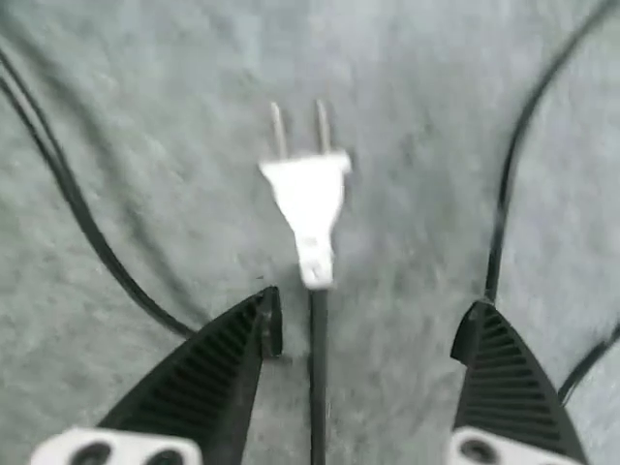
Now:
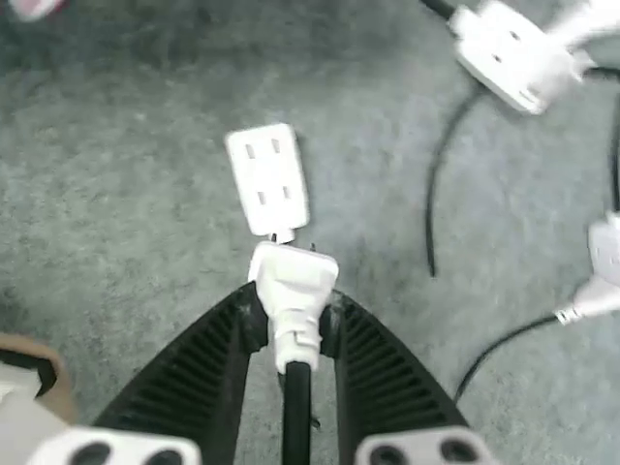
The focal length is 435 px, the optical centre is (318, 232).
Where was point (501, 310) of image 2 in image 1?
[522, 28]
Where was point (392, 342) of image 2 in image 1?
on the gripper
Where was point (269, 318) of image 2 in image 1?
moved
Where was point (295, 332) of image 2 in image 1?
moved
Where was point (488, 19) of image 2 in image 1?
out of view
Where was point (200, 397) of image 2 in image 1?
on the gripper
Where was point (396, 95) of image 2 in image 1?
out of view
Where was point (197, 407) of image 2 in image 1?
on the gripper
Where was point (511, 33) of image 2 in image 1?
out of view
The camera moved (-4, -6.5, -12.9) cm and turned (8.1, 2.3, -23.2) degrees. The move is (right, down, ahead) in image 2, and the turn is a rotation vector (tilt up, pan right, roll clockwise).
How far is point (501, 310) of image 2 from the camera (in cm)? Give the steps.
Same point in image 1: (522, 28)
Lens distortion: small
Corrected for the turn = (522, 28) rotated by (-8.1, -2.3, 23.2) degrees = (542, 186)
Disparity in y = 186 - 310 = -124 px
Pixels from centre = 186 - 232 = -46 px
Depth = (focal length * move down - pixels from centre * move ahead) / disparity = (435 * (-6.5) - (-46) * (-12.9)) / (-124) = (-2827.5 - 593.4) / (-124) = -3420.9 / (-124) = 27.6 cm
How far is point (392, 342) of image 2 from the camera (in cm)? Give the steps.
Same point in image 1: it moves with the camera, so can't triangulate
Depth by eye ~ 10.3 cm
